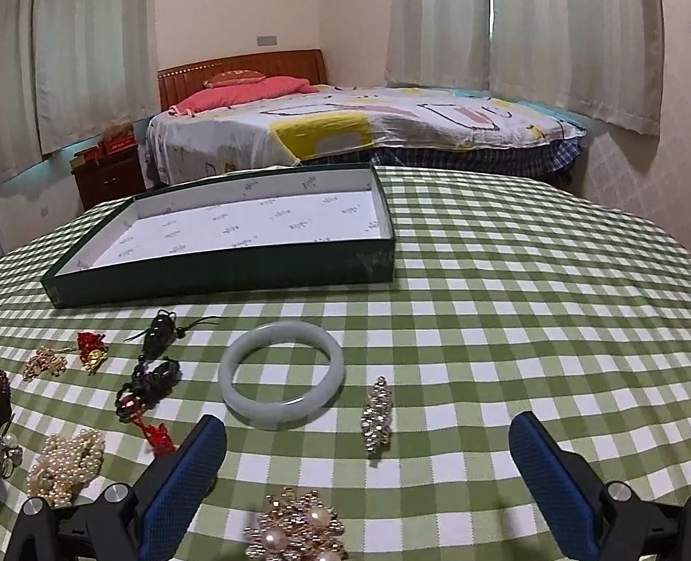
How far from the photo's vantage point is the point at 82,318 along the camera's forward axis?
24.2 cm

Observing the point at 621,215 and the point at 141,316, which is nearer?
the point at 141,316

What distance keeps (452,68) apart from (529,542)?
2052mm

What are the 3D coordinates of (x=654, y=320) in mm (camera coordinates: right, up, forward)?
(247, -23, 197)

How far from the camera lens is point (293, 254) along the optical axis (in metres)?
0.23

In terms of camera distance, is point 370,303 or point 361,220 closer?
point 370,303

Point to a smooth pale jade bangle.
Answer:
(282, 373)

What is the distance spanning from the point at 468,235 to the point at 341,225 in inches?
4.80

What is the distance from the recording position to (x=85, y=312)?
0.25 meters

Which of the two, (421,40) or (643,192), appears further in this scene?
(421,40)

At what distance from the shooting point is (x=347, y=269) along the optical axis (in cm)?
24.5

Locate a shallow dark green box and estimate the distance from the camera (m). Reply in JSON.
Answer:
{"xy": [222, 274], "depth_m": 0.244}

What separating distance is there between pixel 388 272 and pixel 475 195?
0.23 meters

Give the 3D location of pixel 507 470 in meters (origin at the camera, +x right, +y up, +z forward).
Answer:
(0.070, -0.081, 0.124)

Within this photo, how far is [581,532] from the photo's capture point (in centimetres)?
5.1

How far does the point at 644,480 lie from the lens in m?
0.10

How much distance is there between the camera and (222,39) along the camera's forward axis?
209.2 centimetres

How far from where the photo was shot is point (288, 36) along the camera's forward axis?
2.38 metres

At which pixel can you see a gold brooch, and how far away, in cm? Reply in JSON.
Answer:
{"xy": [302, 550], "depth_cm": 9.3}

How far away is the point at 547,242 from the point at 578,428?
22.0cm

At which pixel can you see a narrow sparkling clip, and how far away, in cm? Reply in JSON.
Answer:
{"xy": [377, 413], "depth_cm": 14.9}

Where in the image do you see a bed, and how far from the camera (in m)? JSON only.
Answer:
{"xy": [365, 120], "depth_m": 0.681}

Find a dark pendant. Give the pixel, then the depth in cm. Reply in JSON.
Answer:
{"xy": [155, 365], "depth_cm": 19.2}
